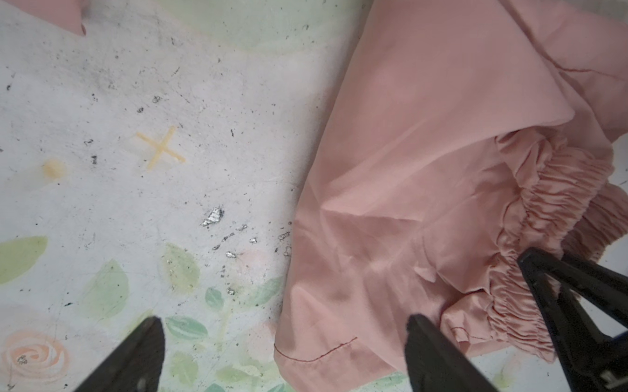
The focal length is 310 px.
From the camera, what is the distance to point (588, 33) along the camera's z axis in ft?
0.77

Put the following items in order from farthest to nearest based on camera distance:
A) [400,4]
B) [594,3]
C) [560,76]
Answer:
[594,3]
[560,76]
[400,4]

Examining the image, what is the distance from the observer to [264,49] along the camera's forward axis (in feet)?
0.62

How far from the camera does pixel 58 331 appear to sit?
22.2cm

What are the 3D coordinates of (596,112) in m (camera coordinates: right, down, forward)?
(0.227, -0.065, 0.269)

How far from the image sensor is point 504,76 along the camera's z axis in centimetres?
18.4

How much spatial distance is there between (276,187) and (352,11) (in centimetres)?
12.5

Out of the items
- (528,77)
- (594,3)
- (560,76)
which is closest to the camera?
(528,77)

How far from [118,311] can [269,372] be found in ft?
0.48

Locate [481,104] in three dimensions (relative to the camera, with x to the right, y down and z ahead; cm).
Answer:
(9.5, -5.0, 18.4)

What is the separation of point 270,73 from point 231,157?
0.06 m

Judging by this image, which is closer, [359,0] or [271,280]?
[359,0]

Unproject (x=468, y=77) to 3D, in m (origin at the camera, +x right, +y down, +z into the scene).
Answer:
(0.086, -0.063, 0.179)

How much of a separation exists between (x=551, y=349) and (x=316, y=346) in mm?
162

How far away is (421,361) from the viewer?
0.09 metres

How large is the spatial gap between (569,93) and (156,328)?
0.29 m

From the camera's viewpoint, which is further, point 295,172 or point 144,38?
point 295,172

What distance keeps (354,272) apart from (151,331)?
0.458 feet

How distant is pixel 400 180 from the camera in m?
0.19

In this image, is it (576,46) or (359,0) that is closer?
(359,0)

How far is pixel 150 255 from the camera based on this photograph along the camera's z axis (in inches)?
8.74

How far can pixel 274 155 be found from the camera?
0.727 feet

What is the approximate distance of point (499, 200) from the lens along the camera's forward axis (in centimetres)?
25.1
